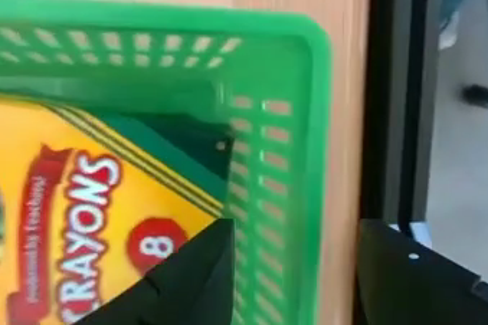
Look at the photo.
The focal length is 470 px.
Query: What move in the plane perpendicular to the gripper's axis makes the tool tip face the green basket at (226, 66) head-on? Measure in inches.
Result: left 0.7; up 1.4
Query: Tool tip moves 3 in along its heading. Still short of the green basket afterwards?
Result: Nope.
